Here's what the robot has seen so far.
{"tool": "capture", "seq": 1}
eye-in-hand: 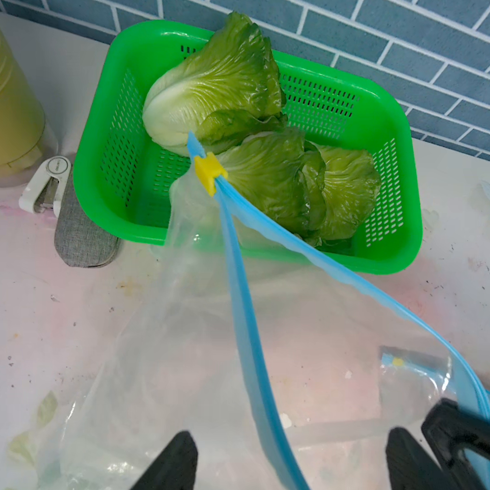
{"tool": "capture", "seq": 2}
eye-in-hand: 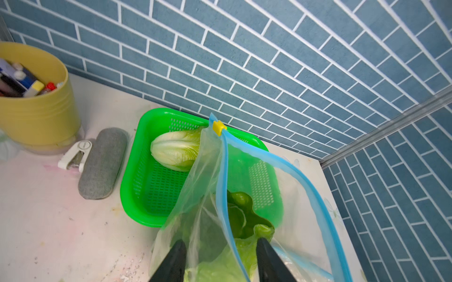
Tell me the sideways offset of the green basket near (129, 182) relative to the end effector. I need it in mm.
left: 164 mm
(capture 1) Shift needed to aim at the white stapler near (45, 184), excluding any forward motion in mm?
left: 272 mm, up: 2 mm
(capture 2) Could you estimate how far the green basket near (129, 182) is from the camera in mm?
approx. 283 mm
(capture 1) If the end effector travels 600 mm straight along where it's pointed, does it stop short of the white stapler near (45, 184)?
nope
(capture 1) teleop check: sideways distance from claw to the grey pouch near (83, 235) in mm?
left: 220 mm
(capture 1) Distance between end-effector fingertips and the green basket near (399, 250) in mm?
approx. 305 mm
